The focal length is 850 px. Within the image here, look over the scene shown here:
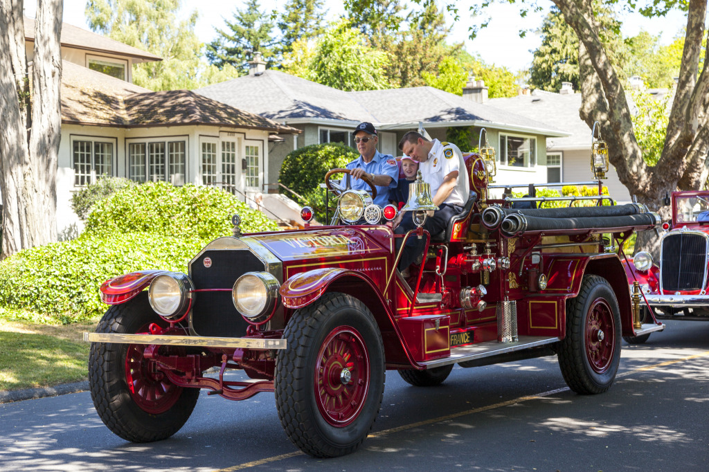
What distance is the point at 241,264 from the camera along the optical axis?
6.03 meters

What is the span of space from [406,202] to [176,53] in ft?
160

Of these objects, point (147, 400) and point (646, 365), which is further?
point (646, 365)

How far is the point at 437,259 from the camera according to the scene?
7.24 meters

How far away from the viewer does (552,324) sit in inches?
308

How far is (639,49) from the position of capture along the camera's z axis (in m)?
63.4

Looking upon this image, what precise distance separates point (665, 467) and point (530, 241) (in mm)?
2907

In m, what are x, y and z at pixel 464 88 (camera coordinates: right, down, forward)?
(5.50, -7.32, 42.19)

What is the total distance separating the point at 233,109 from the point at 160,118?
312cm

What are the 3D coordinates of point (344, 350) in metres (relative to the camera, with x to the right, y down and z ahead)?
(-0.07, 0.80, 5.93)

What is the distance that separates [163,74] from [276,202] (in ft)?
80.8

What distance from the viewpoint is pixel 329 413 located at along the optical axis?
5738 millimetres

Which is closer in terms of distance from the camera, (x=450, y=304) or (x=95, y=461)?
(x=95, y=461)

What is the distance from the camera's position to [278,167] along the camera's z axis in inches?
1268

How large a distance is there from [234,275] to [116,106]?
21935mm

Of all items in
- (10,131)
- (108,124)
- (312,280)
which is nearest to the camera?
(312,280)

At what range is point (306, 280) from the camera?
559cm

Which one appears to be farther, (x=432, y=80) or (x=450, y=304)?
(x=432, y=80)

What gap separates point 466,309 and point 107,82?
23.6 metres

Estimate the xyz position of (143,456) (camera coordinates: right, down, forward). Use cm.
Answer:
(-147, 154, 592)

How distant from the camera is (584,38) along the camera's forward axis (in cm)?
1725

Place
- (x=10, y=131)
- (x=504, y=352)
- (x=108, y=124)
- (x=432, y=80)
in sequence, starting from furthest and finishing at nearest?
(x=432, y=80) > (x=108, y=124) > (x=10, y=131) > (x=504, y=352)

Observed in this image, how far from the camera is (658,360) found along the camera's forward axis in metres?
10.2
